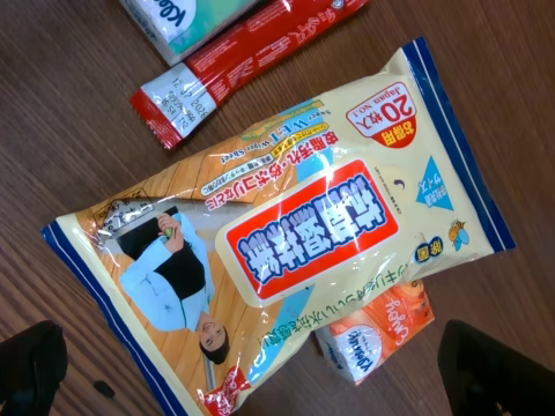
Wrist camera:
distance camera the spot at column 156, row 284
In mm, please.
177 mm
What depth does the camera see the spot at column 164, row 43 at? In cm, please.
17.1 cm
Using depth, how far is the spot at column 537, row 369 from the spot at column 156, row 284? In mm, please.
150 mm
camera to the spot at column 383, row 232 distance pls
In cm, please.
19.4 cm
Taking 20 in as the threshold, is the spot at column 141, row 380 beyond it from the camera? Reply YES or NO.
NO
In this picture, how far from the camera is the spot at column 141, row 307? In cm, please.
17.5 cm
